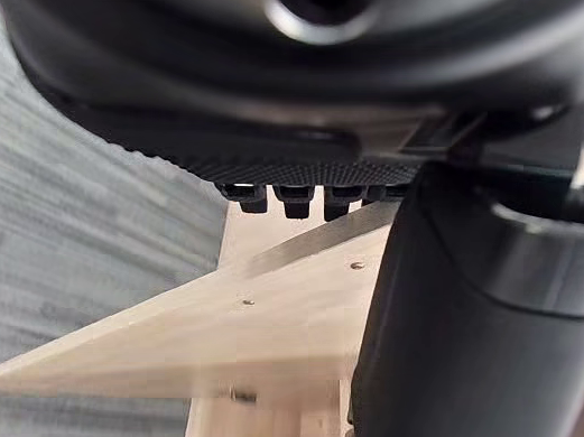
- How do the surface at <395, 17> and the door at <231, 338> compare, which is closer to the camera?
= surface at <395, 17>
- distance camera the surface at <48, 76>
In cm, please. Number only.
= 6
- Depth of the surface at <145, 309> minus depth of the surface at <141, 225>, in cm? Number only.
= -74
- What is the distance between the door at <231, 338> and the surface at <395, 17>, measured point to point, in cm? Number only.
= 22
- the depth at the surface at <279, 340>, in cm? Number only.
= 24
